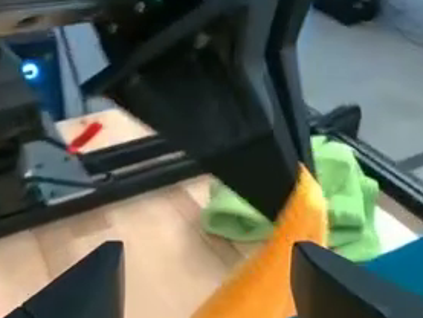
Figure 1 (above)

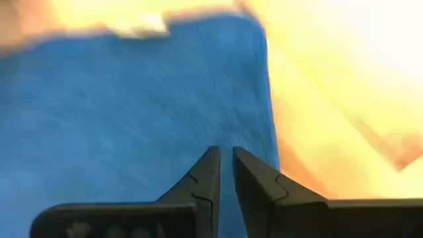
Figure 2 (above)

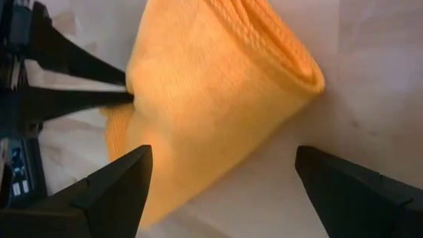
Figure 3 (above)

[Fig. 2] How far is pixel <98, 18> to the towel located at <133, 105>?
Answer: 6.6 cm
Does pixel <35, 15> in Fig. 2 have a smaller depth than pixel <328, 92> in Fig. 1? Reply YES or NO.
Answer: YES
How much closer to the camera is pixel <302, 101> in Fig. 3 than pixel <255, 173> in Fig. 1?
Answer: 5.8 cm
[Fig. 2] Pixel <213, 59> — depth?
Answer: 12.8 cm
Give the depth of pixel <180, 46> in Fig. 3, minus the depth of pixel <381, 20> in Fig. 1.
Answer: -332.8 cm
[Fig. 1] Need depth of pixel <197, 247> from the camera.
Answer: 46.6 cm
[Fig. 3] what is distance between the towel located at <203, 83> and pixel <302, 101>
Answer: 4.8 cm
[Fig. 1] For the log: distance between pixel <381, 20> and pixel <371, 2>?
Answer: 14.3 cm
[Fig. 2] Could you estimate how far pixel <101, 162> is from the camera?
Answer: 13.7 cm
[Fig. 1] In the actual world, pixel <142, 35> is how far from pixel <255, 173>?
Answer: 5.2 cm
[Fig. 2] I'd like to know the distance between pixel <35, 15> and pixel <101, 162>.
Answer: 12.0 cm
